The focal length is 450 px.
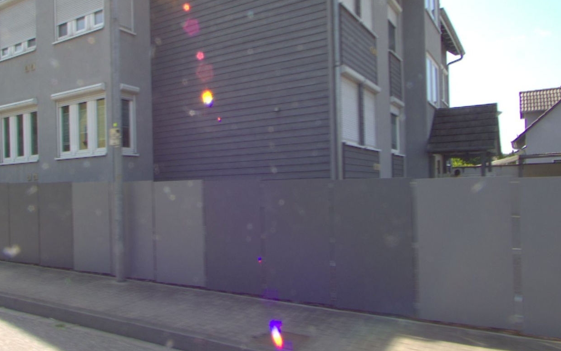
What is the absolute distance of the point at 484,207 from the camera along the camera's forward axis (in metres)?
4.53

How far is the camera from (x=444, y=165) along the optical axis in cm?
1586

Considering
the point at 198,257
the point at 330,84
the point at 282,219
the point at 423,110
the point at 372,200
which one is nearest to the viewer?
the point at 372,200

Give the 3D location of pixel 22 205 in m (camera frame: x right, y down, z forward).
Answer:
(-4.73, 0.53, 7.76)

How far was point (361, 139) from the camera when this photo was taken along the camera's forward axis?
32.4 feet

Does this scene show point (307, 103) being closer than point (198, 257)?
No

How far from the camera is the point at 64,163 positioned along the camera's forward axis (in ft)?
32.8

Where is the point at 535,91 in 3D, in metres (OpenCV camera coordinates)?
(15.35, -4.91, 28.91)

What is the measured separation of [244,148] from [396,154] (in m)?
4.92

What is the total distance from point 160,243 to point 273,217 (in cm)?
187

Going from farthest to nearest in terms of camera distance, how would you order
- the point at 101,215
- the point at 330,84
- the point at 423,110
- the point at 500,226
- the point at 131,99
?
the point at 423,110, the point at 131,99, the point at 330,84, the point at 101,215, the point at 500,226

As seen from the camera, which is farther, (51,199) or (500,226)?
(51,199)

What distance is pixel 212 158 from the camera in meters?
9.50

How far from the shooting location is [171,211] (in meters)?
6.20

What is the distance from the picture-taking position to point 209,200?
5926 mm

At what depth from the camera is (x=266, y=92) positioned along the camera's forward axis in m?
8.85

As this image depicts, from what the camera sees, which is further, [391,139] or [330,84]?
[391,139]

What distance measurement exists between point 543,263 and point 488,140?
9174 millimetres

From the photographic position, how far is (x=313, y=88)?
844 centimetres

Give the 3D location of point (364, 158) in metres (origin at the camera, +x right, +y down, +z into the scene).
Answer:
(1.79, -0.35, 9.89)

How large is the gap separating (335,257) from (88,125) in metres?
6.84

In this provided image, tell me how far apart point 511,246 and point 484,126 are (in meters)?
9.70

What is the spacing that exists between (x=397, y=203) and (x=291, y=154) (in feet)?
12.9
